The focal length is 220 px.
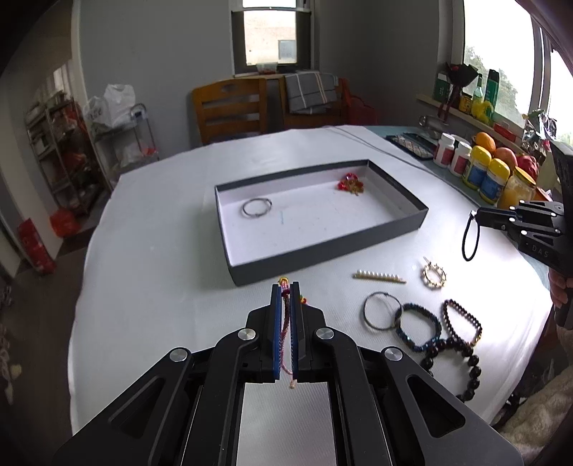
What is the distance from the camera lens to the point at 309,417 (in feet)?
0.487

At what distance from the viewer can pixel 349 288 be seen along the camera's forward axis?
247 mm

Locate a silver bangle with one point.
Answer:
[257, 207]

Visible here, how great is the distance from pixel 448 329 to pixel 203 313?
290mm

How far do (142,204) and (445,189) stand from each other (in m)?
0.665

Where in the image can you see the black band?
(470,239)

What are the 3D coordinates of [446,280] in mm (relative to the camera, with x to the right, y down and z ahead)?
(222, 60, 242)

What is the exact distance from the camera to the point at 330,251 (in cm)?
26.3

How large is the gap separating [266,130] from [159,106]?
65.8cm

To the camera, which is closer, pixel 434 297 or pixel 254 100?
pixel 434 297

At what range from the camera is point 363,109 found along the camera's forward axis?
1075mm

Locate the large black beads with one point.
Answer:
(462, 373)

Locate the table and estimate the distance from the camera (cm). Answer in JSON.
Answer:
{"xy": [150, 272], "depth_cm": 26.6}

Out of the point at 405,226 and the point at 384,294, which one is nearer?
the point at 384,294

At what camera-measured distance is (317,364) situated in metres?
0.067

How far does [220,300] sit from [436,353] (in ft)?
0.818

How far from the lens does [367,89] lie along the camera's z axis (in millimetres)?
1157

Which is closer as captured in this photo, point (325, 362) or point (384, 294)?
point (325, 362)

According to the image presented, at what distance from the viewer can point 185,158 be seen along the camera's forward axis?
521 millimetres

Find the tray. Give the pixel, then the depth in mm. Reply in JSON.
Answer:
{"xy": [405, 229], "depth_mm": 297}

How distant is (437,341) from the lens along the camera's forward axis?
7.03 inches

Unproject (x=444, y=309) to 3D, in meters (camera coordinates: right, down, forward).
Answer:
(0.196, 0.090, 0.210)
